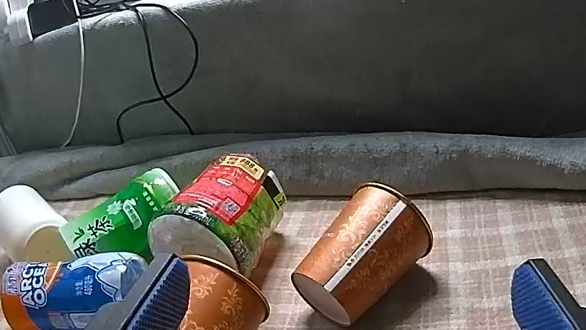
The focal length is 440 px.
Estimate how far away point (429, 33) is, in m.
0.39
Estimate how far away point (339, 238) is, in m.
0.28
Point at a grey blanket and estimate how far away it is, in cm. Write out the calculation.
Pixel: (322, 165)
Edge pixels: (330, 135), (332, 195)
Size in pixels = sqrt((332 - 330)^2 + (195 - 135)^2) = 60 px
True size ≈ 5.7 cm
Distance from the camera = focal length * true size / size in pixels = 440 * 5.7 / 60 = 41.8 cm
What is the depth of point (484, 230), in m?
0.35
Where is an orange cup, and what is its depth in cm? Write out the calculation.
Pixel: (378, 236)
Edge pixels: (328, 228), (396, 280)
Size in pixels = sqrt((396 - 328)^2 + (280 - 228)^2) = 86 px
True size ≈ 5.8 cm
Distance from the camera = focal length * true size / size in pixels = 440 * 5.8 / 86 = 29.7 cm
